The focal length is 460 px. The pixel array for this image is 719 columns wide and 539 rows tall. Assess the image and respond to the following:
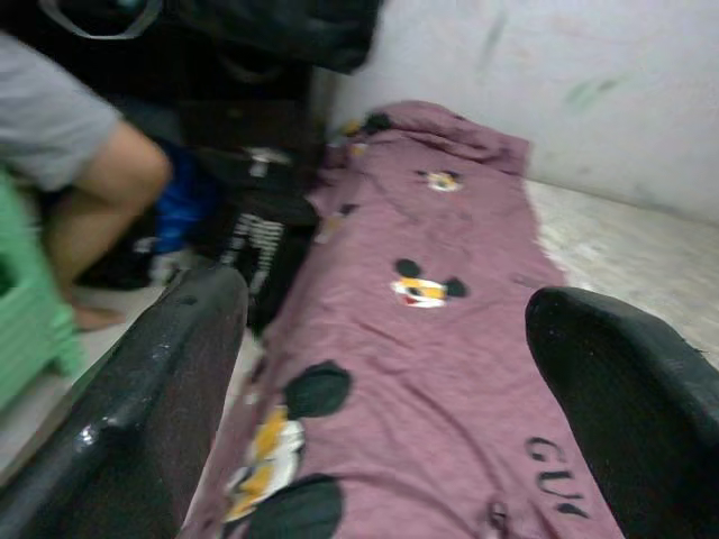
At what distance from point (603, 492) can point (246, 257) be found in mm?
1030

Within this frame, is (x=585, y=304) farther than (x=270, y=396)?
No

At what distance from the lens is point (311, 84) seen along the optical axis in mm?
953

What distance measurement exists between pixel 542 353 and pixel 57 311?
98.8cm

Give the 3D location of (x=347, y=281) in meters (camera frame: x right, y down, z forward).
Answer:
(-0.022, 0.019, 0.717)

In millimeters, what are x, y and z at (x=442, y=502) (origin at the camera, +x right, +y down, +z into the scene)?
(75, 217, 424)

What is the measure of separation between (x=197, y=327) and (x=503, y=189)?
1145 mm

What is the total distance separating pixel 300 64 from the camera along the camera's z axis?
92.1cm

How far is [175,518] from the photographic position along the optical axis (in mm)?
71

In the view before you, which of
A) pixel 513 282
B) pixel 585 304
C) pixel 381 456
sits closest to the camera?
pixel 585 304

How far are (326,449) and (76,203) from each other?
705mm

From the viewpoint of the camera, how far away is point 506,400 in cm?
57.0

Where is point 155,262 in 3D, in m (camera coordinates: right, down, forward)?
(-0.517, -0.017, 1.144)

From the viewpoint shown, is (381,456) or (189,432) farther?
(381,456)

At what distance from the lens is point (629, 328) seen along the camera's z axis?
7.2cm

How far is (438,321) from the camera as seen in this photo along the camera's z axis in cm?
68.0

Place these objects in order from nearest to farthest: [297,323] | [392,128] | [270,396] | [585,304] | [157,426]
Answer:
1. [157,426]
2. [585,304]
3. [270,396]
4. [297,323]
5. [392,128]

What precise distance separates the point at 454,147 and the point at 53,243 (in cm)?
96.2

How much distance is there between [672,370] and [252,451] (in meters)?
0.481

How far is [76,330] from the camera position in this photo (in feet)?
3.214

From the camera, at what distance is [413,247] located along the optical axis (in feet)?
2.747

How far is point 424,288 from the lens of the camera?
0.744m
